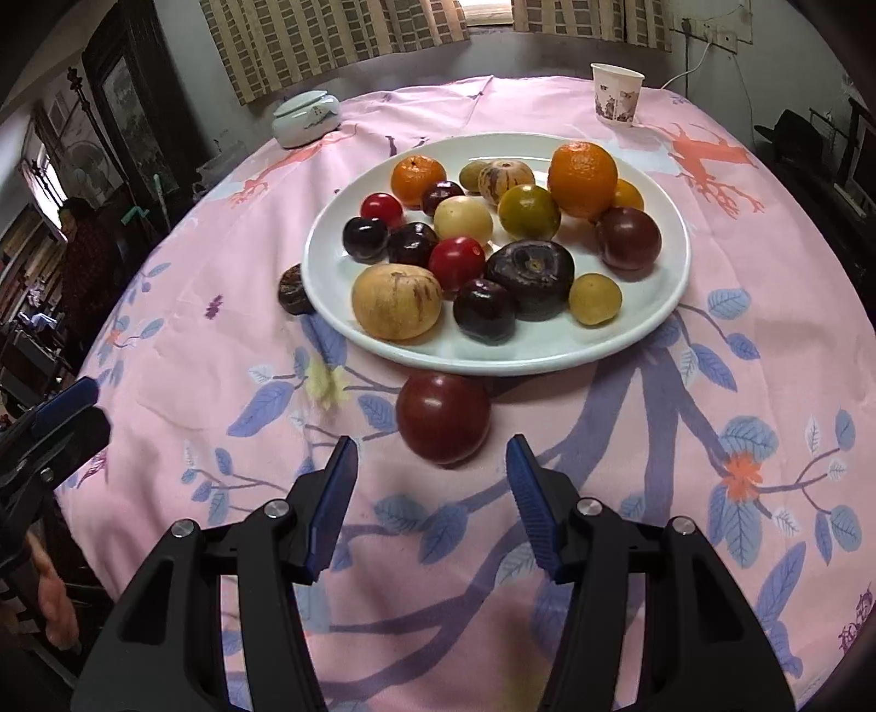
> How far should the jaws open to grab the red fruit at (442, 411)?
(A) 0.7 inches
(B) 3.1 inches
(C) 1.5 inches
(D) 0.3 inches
(C) 1.5 inches
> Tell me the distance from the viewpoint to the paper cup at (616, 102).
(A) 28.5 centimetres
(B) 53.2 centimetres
(A) 28.5 centimetres
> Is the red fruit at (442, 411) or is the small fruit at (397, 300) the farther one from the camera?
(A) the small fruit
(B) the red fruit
(A) the small fruit
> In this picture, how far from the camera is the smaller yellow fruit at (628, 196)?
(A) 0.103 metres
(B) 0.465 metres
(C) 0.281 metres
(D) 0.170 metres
(D) 0.170 metres
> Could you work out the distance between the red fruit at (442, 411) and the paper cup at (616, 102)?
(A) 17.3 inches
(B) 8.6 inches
(A) 17.3 inches
